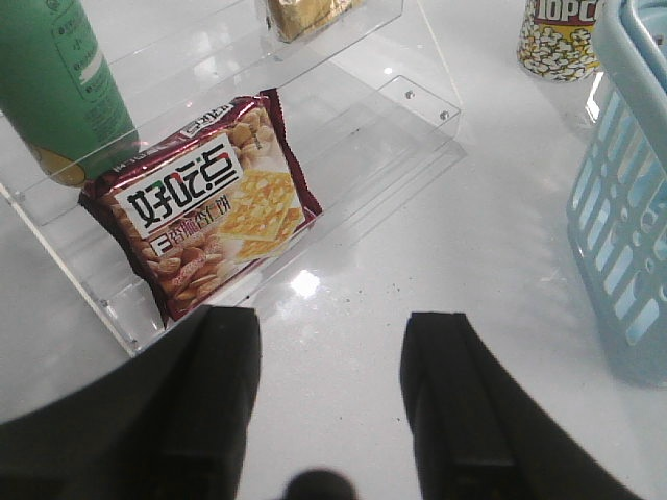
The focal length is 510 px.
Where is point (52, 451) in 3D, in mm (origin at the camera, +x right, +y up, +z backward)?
(-36, -29, -65)

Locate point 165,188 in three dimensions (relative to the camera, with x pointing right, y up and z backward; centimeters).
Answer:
(-10.6, 2.4, -32.1)

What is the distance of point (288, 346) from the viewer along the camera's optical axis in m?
0.38

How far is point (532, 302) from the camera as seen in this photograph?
392 millimetres

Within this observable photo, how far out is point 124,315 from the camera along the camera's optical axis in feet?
1.29

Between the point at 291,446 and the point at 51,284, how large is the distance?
23.6 centimetres

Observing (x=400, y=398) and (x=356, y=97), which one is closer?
(x=400, y=398)

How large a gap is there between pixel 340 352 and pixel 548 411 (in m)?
0.14

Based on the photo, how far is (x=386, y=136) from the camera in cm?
50.6

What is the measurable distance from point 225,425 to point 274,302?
1.050 ft

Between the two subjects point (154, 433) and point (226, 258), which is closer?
point (154, 433)

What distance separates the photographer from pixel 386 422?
0.34m

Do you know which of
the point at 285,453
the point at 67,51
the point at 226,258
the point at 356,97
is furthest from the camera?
the point at 356,97

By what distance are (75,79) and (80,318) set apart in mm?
194

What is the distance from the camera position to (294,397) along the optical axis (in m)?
0.35

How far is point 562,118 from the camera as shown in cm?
51.2

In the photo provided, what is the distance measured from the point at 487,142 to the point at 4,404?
0.45 m

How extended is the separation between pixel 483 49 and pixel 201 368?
576mm

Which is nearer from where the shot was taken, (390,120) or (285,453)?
(285,453)

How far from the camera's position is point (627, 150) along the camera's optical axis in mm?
311

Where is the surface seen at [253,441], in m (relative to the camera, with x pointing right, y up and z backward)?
(-0.053, -0.141, -0.337)

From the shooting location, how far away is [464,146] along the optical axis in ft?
1.62

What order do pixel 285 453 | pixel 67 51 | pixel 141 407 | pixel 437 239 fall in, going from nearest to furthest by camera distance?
1. pixel 141 407
2. pixel 67 51
3. pixel 285 453
4. pixel 437 239
